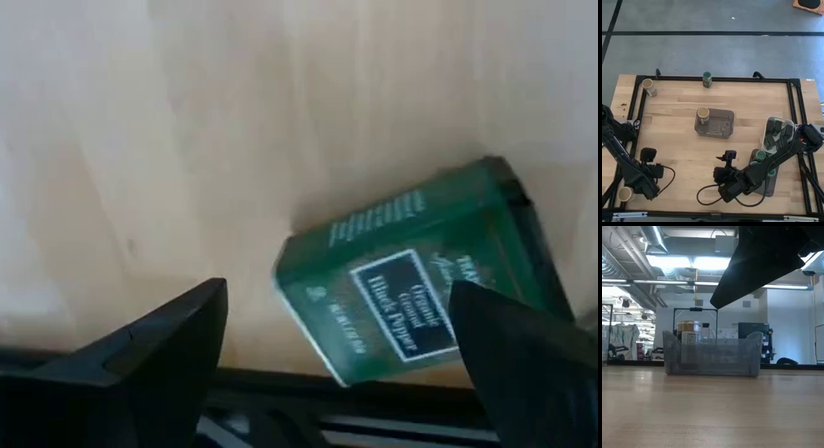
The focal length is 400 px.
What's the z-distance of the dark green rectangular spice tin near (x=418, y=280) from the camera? 5 inches
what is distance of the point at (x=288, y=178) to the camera 6 inches
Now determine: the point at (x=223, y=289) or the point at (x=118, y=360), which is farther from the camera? the point at (x=223, y=289)
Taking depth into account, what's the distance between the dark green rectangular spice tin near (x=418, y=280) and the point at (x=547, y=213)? 2 inches
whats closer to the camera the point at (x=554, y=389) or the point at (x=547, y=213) the point at (x=554, y=389)
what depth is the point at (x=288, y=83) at 5 inches
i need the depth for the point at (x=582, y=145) 5 inches
